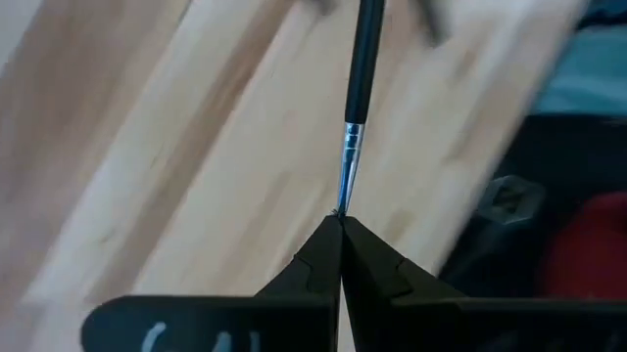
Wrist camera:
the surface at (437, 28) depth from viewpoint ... 0.272 meters
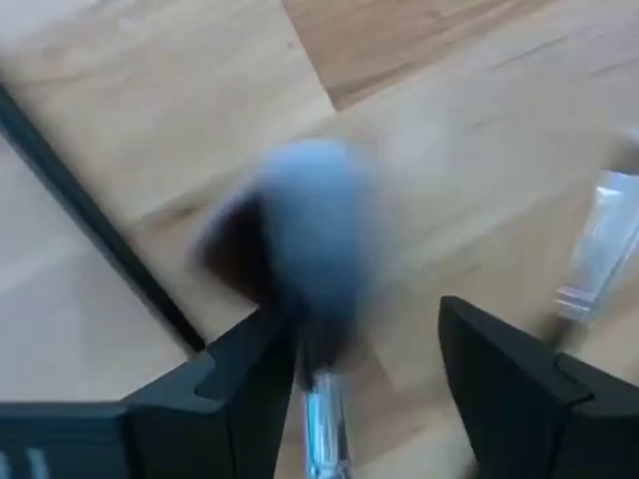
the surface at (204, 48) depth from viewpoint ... 0.093 meters
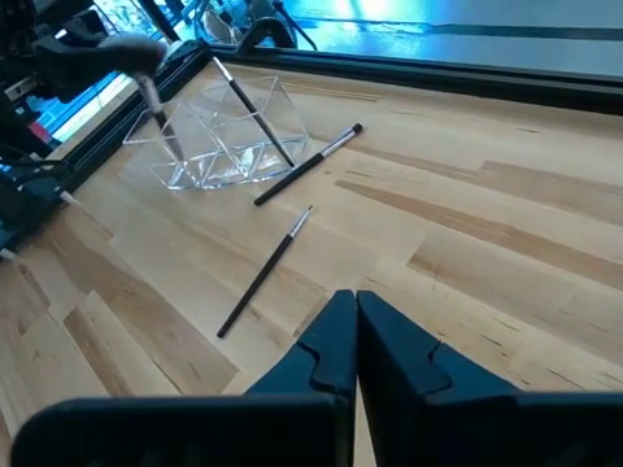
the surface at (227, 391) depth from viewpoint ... 0.314 meters
